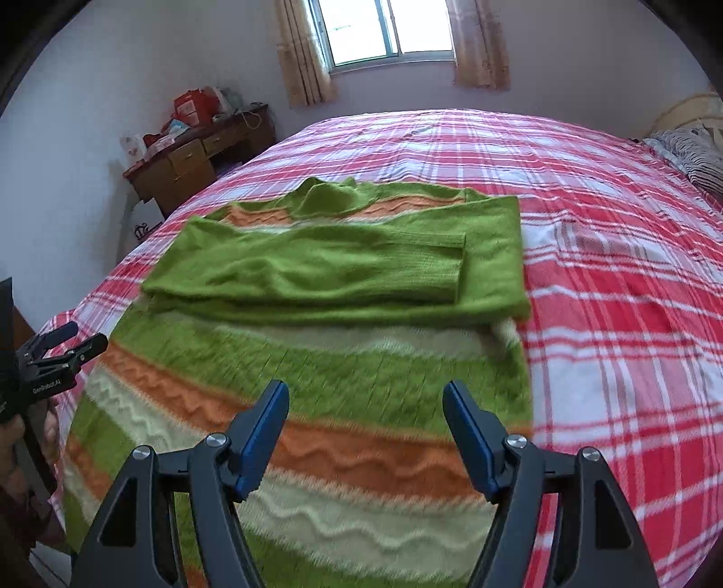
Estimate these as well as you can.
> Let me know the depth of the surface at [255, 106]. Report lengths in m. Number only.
1.59
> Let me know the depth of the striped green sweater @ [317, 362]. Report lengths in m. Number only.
0.16
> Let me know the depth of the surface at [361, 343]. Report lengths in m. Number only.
0.16
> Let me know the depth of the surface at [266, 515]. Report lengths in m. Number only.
0.10
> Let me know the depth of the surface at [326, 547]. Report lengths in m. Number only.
0.09
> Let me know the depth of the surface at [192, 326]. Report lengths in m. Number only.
0.20
